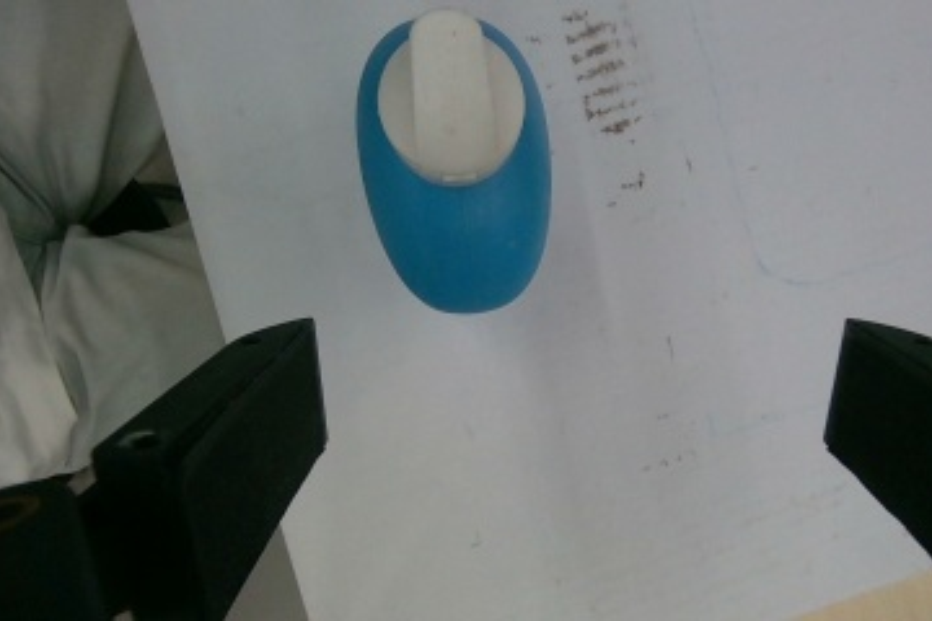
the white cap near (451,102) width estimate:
3.1 cm
